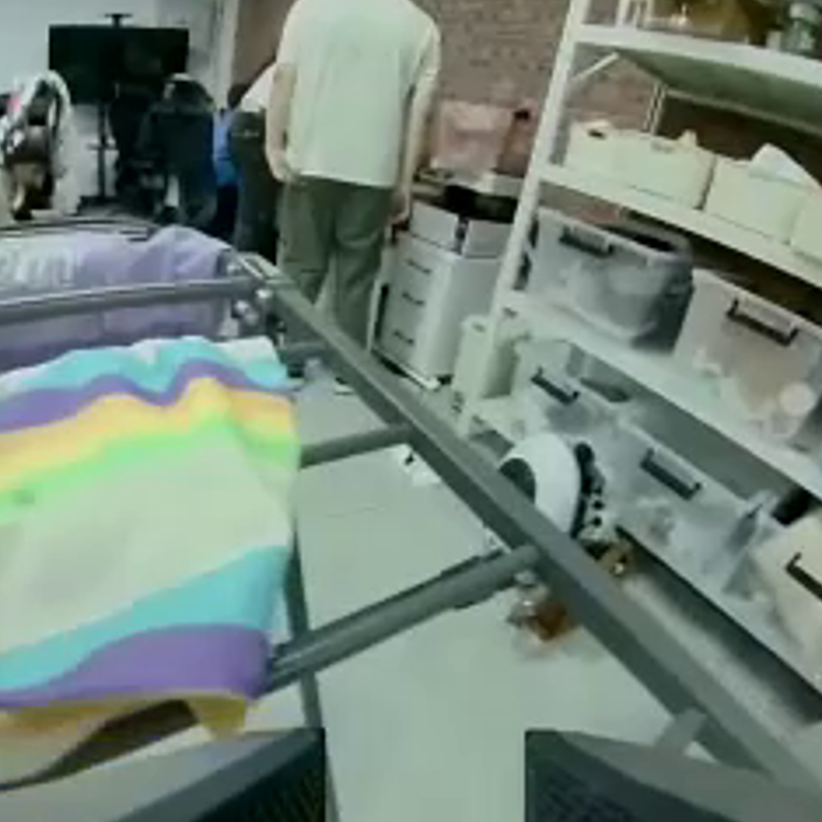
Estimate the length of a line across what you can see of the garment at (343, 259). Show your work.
Real size ≈ 38.2 cm
Endpoints: (285, 249), (378, 266)
Size in pixels = √((378 − 285)² + (266 − 249)²) = 95 px
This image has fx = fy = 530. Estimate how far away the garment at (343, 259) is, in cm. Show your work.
Distance = focal length × real size ÷ size in pixels = 530 × 38.2 ÷ 95 = 213.1 cm
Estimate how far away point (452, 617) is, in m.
1.331
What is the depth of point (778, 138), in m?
1.367
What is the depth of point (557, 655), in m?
1.283
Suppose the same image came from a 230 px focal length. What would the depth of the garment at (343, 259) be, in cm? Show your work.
Distance = focal length × real size ÷ size in pixels = 230 × 38.2 ÷ 95 = 92.5 cm
